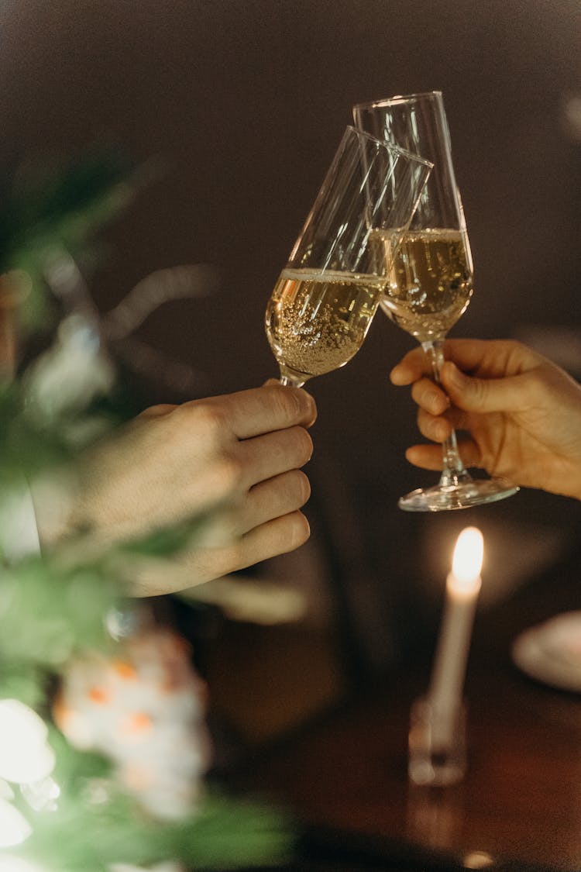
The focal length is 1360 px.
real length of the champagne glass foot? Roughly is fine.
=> 3 inches
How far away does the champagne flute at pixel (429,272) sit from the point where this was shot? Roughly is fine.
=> 31 inches
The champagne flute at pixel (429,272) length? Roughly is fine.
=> 9 inches
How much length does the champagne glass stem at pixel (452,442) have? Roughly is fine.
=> 4 inches
